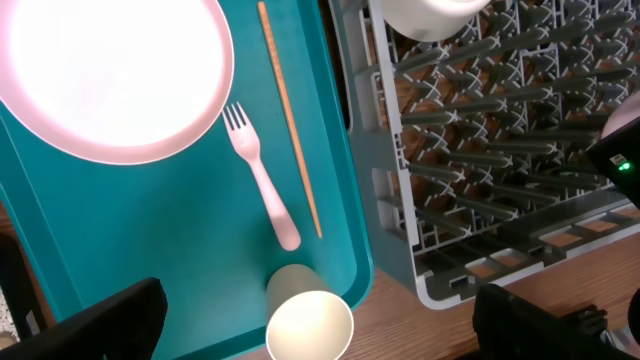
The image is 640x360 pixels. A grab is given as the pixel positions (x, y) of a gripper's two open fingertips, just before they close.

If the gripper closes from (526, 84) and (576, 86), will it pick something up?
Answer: No

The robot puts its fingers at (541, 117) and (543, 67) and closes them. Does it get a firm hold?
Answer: No

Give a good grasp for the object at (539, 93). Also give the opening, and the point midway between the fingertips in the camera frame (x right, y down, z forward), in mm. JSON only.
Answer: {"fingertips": [[510, 91], [560, 97]], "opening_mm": 75, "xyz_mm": [254, -101, 379]}

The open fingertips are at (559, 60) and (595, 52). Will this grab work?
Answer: Yes

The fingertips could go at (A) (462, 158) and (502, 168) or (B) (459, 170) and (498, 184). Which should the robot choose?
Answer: A

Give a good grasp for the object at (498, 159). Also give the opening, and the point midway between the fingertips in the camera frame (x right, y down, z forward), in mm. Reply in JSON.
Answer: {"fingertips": [[476, 146], [488, 171]], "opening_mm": 31, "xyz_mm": [165, -21, 329]}

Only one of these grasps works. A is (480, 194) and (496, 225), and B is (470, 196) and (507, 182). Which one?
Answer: A

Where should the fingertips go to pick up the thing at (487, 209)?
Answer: [[481, 234], [500, 181]]

